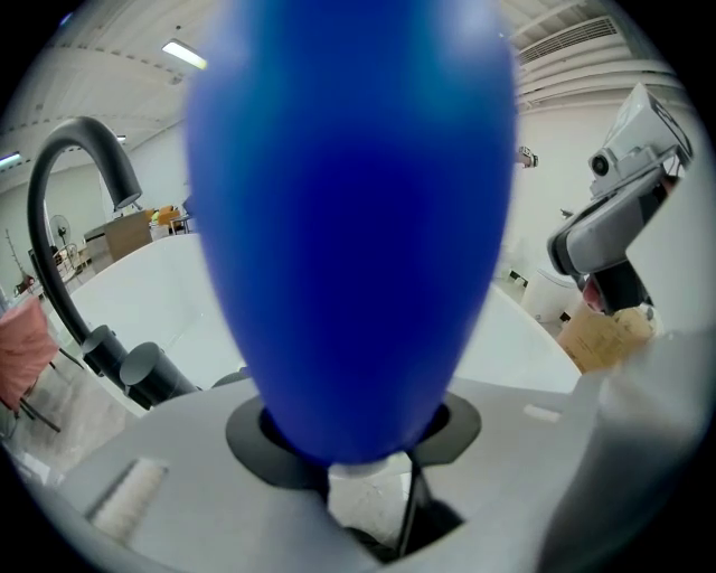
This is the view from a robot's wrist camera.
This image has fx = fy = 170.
Question: Depth estimate for the surface at (210, 317), please.
Answer: 78.7 cm.

